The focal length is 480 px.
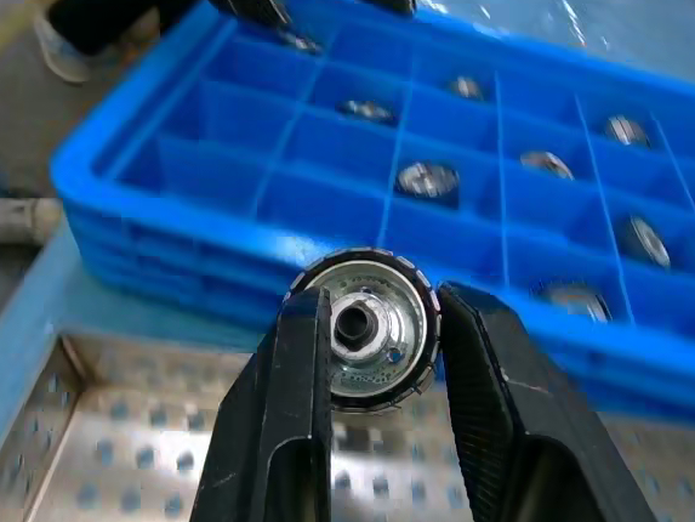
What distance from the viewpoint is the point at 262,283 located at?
0.541 feet

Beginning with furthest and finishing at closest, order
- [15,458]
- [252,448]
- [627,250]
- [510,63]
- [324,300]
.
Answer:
1. [510,63]
2. [627,250]
3. [15,458]
4. [324,300]
5. [252,448]

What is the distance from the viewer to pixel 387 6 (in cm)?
17.7

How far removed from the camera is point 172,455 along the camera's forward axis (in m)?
0.16

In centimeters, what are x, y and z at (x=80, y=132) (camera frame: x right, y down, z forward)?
(-10.1, -4.9, 17.6)

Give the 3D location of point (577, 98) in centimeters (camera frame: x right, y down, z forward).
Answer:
(14.6, -10.2, 30.4)

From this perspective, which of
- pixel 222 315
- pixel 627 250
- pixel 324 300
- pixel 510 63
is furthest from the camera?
pixel 510 63

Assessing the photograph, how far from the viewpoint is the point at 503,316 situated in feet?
0.27

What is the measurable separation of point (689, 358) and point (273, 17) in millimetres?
200

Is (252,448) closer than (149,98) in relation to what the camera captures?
Yes

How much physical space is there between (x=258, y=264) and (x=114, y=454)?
82 mm

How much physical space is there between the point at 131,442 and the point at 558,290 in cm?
18.3

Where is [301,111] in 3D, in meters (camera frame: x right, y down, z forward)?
(-0.023, -0.076, 0.242)

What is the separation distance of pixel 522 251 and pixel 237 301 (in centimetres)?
13.0

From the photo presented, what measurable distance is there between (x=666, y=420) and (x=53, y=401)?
221 millimetres

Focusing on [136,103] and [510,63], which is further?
[510,63]

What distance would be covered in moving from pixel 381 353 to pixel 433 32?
0.867 feet

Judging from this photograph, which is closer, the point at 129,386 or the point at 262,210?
the point at 129,386

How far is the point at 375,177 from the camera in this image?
256 mm

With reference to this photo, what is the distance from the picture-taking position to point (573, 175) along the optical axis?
0.28 metres

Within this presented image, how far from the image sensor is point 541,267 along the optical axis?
224 millimetres

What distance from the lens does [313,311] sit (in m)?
0.08

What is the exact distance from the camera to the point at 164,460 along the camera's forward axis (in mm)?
162
